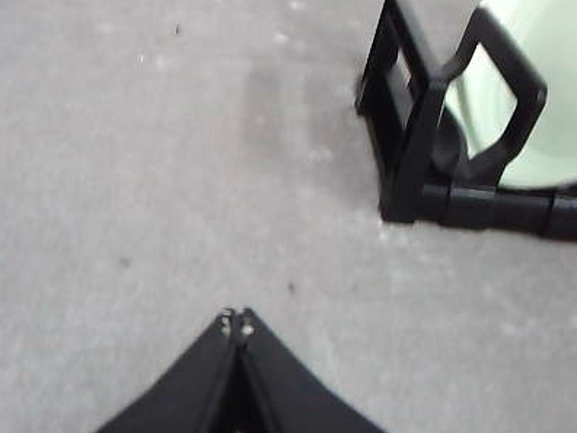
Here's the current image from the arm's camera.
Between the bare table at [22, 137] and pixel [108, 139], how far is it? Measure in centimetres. Just about 4.4 centimetres.
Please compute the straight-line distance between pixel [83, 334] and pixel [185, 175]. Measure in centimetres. It's about 11.5 centimetres.
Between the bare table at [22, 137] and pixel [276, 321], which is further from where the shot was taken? The bare table at [22, 137] is further.
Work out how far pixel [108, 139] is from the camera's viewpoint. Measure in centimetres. The camera is 35.3 centimetres from pixel [108, 139].
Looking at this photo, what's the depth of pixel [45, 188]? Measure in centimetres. Maybe 31.1 centimetres.
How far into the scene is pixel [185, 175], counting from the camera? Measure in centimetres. The camera is 34.0 centimetres from pixel [185, 175].
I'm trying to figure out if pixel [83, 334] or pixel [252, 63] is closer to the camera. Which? Pixel [83, 334], by the look of it.
